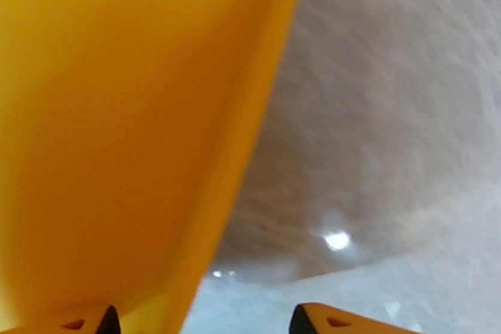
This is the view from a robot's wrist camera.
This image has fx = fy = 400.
- Do we move right or left to line up with the yellow paper seen at [81, 89]? Tell me briefly.
- Should be left.
- How far forward must the end effector still travel before its fingertips draw level with the yellow paper seen at [81, 89] in inches? Tell me briefly.
- 0.8 in ahead.
